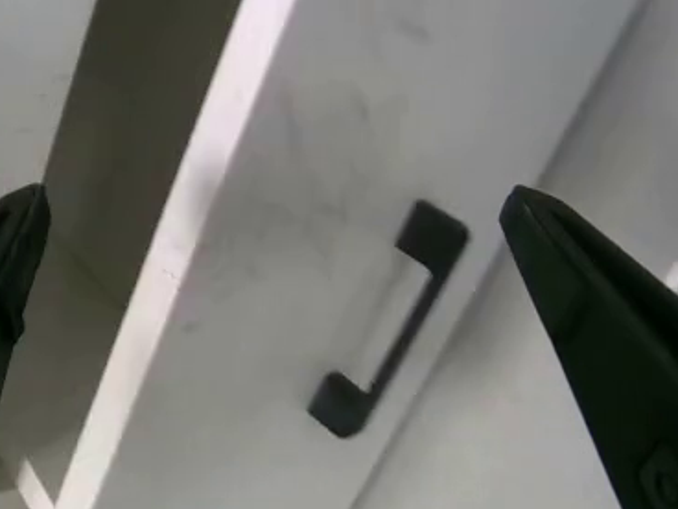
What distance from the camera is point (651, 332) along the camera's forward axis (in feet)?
0.312

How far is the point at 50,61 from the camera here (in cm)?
19.4

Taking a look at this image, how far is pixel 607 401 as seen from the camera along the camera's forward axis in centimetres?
10.2

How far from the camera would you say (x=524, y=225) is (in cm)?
12.6

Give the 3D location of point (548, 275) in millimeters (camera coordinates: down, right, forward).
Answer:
(4, 38, 119)

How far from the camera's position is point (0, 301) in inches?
3.56

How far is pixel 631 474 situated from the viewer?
97 mm

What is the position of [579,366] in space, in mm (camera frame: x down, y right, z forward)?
(19, 40, 110)

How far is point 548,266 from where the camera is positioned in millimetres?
118

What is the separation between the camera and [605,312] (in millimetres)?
101

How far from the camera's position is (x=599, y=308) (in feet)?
0.335
